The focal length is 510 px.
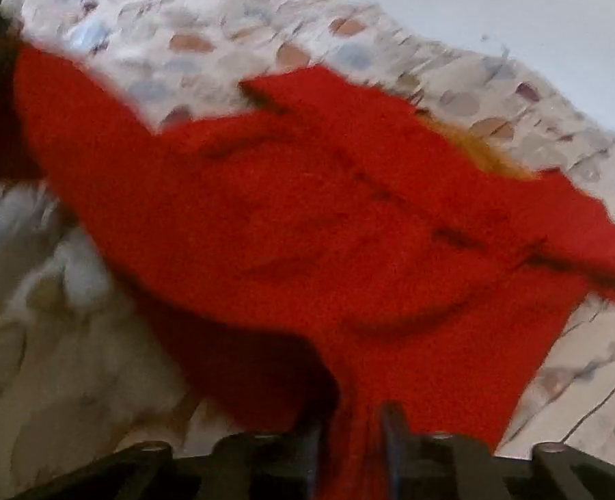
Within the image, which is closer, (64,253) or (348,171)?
(64,253)

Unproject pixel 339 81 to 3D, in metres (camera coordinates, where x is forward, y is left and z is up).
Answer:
(0.561, -0.034, 0.192)

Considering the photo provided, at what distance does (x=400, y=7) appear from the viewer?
5.158 ft

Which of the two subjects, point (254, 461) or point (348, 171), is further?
point (348, 171)

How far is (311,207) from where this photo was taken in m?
0.338

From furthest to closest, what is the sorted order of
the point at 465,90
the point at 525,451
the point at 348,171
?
1. the point at 465,90
2. the point at 348,171
3. the point at 525,451

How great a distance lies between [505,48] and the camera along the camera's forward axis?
1.403m

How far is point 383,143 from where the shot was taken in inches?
17.14

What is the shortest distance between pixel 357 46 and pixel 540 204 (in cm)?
38.8

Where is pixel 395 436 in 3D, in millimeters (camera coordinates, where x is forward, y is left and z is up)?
(103, -18, -39)

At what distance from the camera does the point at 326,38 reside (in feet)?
2.360

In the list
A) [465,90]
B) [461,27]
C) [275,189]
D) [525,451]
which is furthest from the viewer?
[461,27]

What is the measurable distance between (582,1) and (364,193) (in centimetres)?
132.7

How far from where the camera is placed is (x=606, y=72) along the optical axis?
123.4 centimetres

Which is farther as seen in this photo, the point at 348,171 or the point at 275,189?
the point at 348,171

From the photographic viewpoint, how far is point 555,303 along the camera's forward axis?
31.7 cm

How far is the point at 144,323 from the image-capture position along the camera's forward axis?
0.229m

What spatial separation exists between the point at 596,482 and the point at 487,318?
21.1cm

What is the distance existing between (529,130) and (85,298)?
589 mm

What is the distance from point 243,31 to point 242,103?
0.737 feet

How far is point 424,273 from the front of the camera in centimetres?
29.4

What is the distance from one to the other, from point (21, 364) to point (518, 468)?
0.214 metres

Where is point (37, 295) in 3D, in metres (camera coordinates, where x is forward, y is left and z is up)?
(0.247, 0.145, -0.021)
